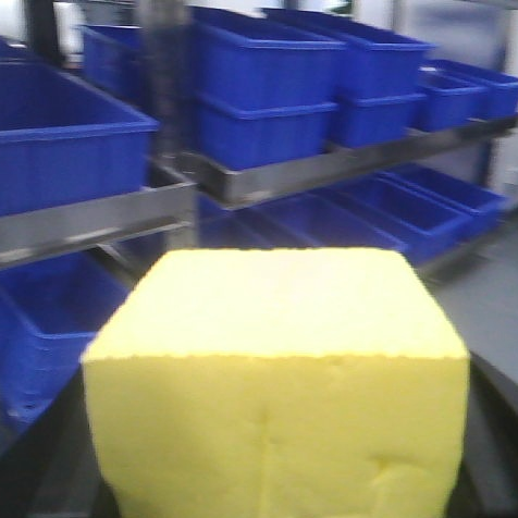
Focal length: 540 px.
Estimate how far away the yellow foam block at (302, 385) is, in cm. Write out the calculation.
Physical size ≈ 5.8 cm
Edges: (84, 385), (468, 385)
Size in pixels = 468 - 84 = 384 px
Distance from the camera = focal length × physical size / size in pixels = 540 × 5.8 / 384 = 8.2 cm
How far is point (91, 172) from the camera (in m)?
1.065
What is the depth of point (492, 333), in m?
2.524
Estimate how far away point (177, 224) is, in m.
1.082
